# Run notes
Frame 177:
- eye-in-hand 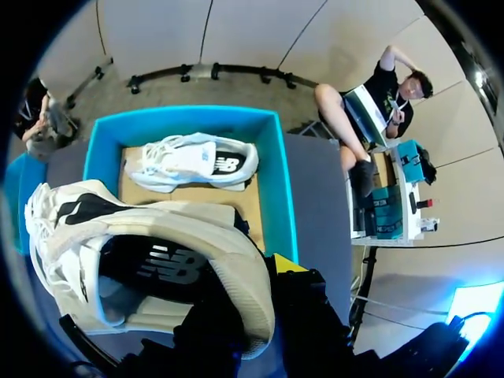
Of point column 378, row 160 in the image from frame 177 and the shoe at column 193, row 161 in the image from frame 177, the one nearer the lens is the shoe at column 193, row 161 in the image from frame 177.
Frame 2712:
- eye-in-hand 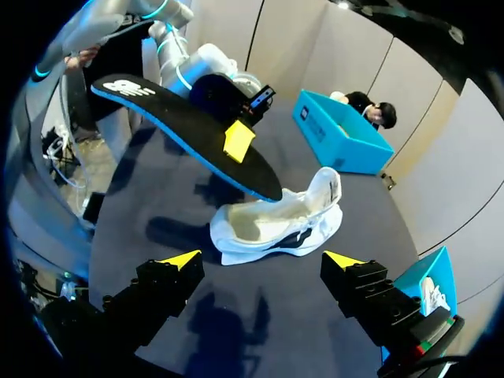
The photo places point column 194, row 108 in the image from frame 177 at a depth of 244 mm.
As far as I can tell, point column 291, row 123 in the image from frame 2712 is 657 mm from the camera.
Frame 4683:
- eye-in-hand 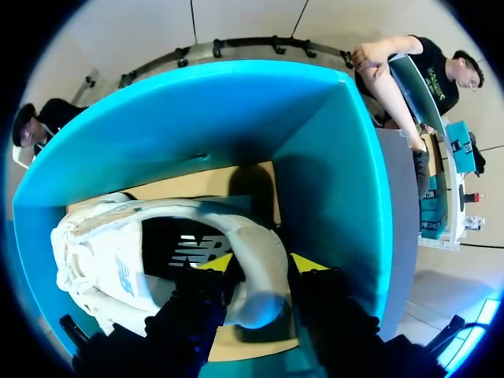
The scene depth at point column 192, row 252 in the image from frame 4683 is 124 mm.
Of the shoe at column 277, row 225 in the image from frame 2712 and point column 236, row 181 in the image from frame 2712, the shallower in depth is point column 236, row 181 in the image from frame 2712.
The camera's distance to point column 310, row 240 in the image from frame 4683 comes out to 118 mm.
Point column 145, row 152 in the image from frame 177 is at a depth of 248 mm.
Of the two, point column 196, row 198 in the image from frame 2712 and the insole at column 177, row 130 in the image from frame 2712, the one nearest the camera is the insole at column 177, row 130 in the image from frame 2712.
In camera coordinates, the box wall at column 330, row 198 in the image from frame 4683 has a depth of 83 mm.
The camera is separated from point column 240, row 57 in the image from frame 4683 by 1009 mm.
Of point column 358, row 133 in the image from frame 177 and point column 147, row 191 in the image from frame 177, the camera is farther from point column 358, row 133 in the image from frame 177.
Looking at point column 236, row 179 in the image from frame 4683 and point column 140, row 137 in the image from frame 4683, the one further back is point column 236, row 179 in the image from frame 4683.
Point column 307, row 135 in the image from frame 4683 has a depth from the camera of 93 mm.
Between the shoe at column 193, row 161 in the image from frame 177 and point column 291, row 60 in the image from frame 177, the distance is 1734 mm.
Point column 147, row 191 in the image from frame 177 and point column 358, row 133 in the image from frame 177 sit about 1142 mm from each other.
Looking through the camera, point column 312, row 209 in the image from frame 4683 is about 108 mm away.
